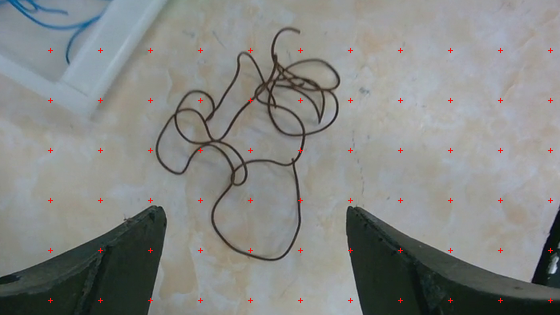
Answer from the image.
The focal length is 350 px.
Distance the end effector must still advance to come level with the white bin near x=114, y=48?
14.0 cm
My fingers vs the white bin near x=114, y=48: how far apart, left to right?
Left by 9.9 cm
